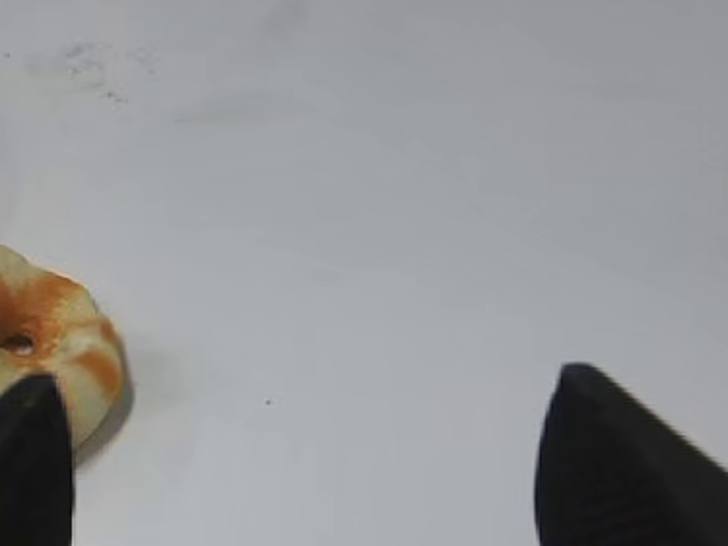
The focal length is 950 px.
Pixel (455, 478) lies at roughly 34.9 centimeters from the camera.
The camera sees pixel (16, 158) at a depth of 43.6 centimeters.
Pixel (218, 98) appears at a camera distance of 46.2 centimeters.
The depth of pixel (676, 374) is 37.8 centimeters.
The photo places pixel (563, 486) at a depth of 11.4 centimeters.
